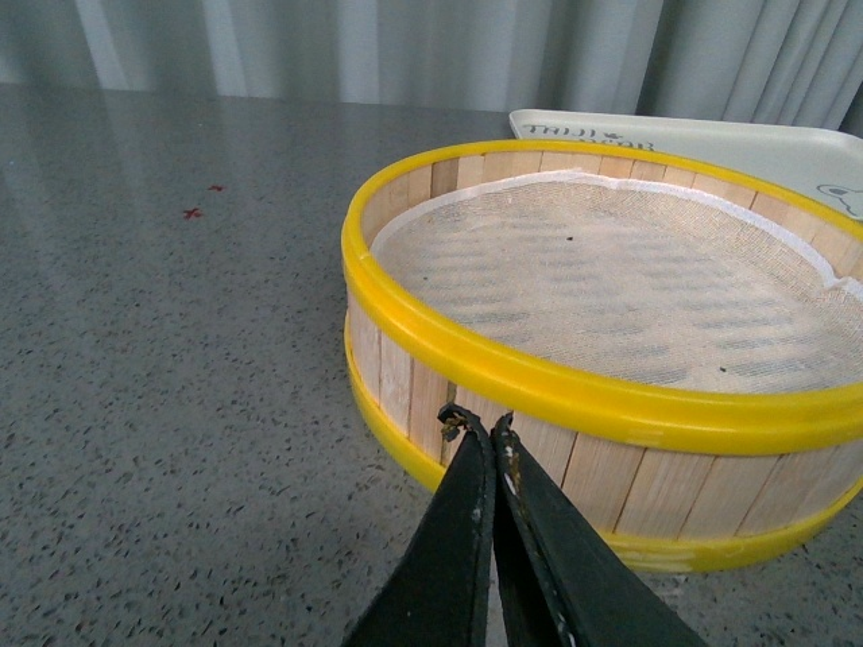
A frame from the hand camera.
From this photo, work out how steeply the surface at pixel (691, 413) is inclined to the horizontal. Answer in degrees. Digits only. 64
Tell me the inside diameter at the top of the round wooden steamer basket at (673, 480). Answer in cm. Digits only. 22
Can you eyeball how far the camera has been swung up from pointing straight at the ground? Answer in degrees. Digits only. 56
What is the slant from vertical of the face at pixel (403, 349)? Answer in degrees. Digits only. 8
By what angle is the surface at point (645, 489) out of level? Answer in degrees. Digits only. 89
